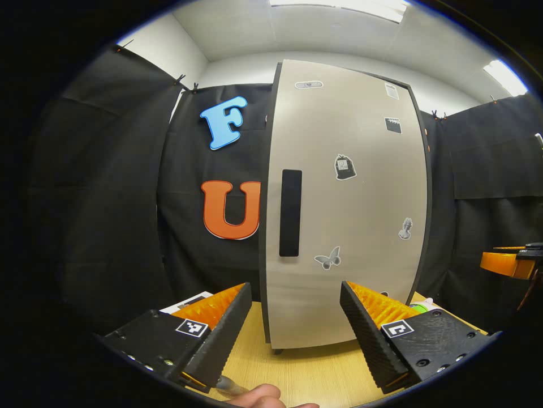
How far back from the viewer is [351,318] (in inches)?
3.85

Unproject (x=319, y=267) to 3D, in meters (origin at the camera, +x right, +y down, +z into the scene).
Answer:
(0.086, 0.136, 0.311)

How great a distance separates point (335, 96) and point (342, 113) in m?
0.055

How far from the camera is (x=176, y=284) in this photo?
78.5 centimetres

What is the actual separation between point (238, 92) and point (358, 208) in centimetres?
96.7

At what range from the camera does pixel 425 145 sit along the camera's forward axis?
277mm

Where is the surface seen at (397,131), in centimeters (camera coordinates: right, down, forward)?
(26.2, -18.1, 29.1)

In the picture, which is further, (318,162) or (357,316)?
(318,162)

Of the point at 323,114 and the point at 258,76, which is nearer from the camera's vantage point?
the point at 323,114

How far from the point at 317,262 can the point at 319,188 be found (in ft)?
0.506

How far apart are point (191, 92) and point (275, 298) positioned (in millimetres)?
1218

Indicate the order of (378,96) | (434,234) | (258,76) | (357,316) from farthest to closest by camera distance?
(258,76), (434,234), (378,96), (357,316)

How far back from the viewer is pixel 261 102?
2.700 feet

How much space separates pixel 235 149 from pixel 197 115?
0.350 meters

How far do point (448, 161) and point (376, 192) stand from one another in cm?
95.9

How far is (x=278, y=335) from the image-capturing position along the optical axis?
1.066 feet

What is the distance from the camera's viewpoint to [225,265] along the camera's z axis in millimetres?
767

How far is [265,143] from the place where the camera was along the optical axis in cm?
32.5

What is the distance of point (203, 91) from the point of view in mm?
833

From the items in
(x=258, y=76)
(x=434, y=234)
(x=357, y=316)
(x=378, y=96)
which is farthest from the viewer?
(x=258, y=76)

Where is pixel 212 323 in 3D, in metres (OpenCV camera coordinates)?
(-0.039, 0.080, 0.083)

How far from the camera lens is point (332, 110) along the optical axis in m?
0.310

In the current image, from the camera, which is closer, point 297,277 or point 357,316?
point 357,316
